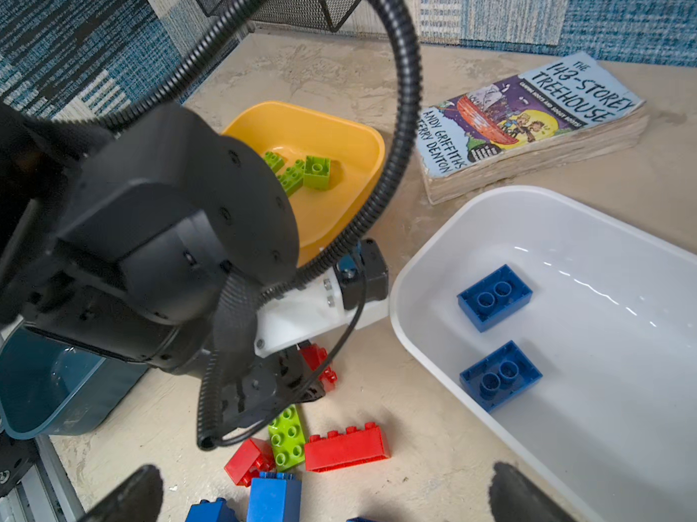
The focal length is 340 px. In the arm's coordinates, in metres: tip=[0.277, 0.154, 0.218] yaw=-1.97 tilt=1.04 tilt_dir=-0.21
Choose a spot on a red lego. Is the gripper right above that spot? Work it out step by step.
Red lego: pixel (356, 447)
Going straight down, the gripper lands at: (409, 511)
Offset right in the picture ≈ -0.034 m
Offset up in the picture ≈ 0.040 m
Picture right, in the arm's axes = (cos(yaw), sin(yaw)) = (cos(-1.97), sin(-1.97)) = (-0.389, -0.921)
Picture up, in the arm's axes = (-sin(yaw), cos(yaw)) = (0.921, -0.389)
Move = offset right × picture right + offset up × picture up = -0.034 × (-0.389, -0.921) + 0.040 × (0.921, -0.389) = (0.050, 0.016) m
Target = tip + move = (0.277, 0.154) + (0.050, 0.016) = (0.327, 0.170) m
Length of the move = √(0.050² + 0.016²) = 0.052 m
Lined up (within 0.02 m)? 0.052 ≥ 0.02, so no
